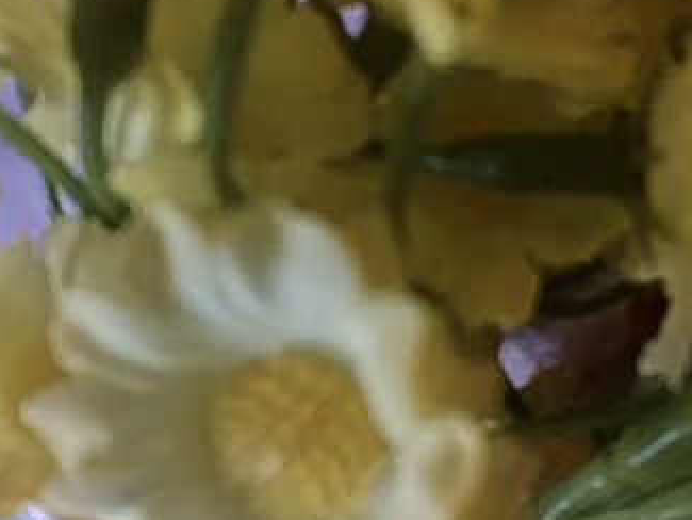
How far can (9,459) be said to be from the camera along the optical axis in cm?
6.2

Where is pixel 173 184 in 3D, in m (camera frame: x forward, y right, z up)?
(0.055, -0.013, 0.006)

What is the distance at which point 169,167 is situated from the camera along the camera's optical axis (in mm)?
54

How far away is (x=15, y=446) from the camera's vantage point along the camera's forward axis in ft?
0.20

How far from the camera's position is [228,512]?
5.7 centimetres

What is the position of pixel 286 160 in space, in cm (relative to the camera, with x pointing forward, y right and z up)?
(5.4, -0.4, 0.7)

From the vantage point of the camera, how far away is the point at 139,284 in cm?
5.4

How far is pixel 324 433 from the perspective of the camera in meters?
0.06

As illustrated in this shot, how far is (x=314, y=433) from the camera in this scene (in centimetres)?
5.6

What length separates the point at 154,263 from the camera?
5.3 cm

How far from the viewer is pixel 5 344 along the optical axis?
2.46 inches
